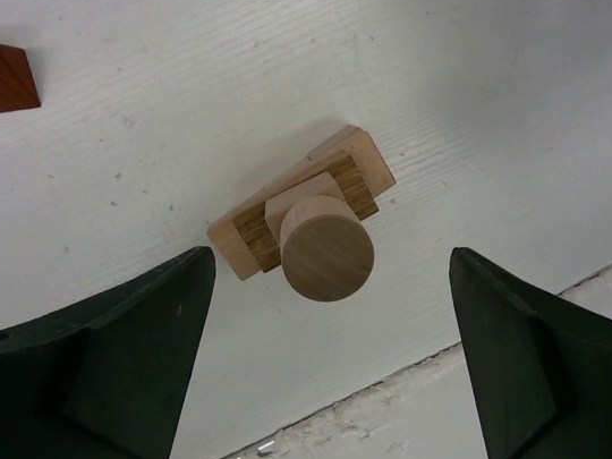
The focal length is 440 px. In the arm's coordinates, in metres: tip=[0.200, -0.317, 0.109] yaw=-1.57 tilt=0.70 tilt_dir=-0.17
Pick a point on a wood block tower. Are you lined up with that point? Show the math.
Wood block tower: pixel (254, 236)
Going straight down, the gripper lands at: (327, 278)
Offset right in the picture ≈ -0.027 m
Offset up in the picture ≈ 0.003 m
Picture right, in the arm's axes = (cos(yaw), sin(yaw)) = (cos(-1.57), sin(-1.57)) = (0.001, -1.000)
Picture up, in the arm's axes = (-sin(yaw), cos(yaw)) = (1.000, 0.001)
Move = offset right × picture right + offset up × picture up = -0.027 × (0.001, -1.000) + 0.003 × (1.000, 0.001) = (0.003, 0.027) m
Target = tip + move = (0.200, -0.317) + (0.003, 0.027) = (0.203, -0.290) m
Length of the move = √(0.003² + 0.027²) = 0.027 m
Lined up (within 0.02 m)? 0.027 ≥ 0.02, so no
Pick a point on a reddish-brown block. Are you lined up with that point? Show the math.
Reddish-brown block: pixel (6, 77)
Going straight down, the gripper lands at: (327, 278)
Offset right in the picture ≈ -0.142 m
Offset up in the picture ≈ 0.073 m
Picture right, in the arm's axes = (cos(yaw), sin(yaw)) = (cos(-1.57), sin(-1.57)) = (0.001, -1.000)
Picture up, in the arm's axes = (-sin(yaw), cos(yaw)) = (1.000, 0.001)
Move = offset right × picture right + offset up × picture up = -0.142 × (0.001, -1.000) + 0.073 × (1.000, 0.001) = (0.073, 0.142) m
Target = tip + move = (0.200, -0.317) + (0.073, 0.142) = (0.273, -0.175) m
Length of the move = √(0.073² + 0.142²) = 0.160 m
Lined up (within 0.02 m)? 0.160 ≥ 0.02, so no
